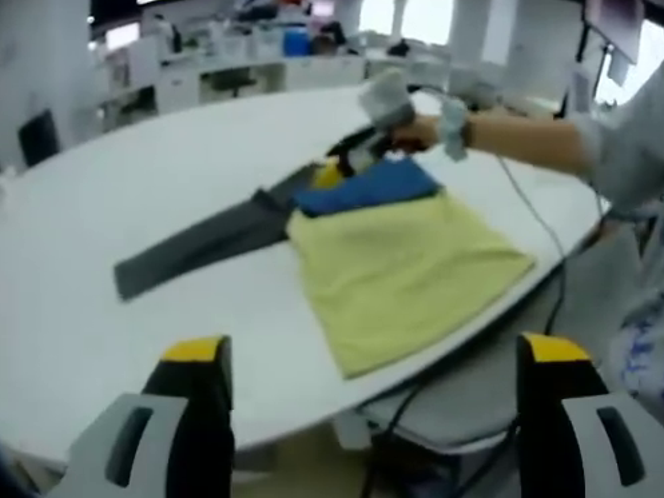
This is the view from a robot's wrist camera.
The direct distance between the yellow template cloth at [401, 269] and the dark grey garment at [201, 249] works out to 12.3in.
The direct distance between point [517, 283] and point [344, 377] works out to 12.0in.
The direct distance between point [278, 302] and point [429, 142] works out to 11.8in.
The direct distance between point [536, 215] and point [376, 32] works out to 220.3in.
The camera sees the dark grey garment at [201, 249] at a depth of 16.7in.
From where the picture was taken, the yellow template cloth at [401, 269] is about 15.9in away.
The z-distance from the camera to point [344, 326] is 13.3in.
